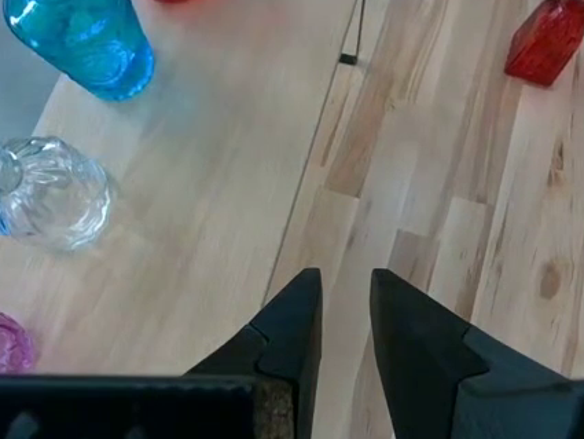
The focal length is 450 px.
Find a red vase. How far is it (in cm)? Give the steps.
Position in the image: (547, 37)
Opposite edges: (534, 10), (581, 42)
Apparent size = sqrt((581 - 534)^2 + (42 - 10)^2) = 57 px
Actual size ≈ 5.5 cm
Depth = focal length * actual size / apparent size = 450 * 5.5 / 57 = 43.4 cm
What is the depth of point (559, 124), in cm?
46.5
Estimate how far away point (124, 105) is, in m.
0.322
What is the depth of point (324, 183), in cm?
45.7
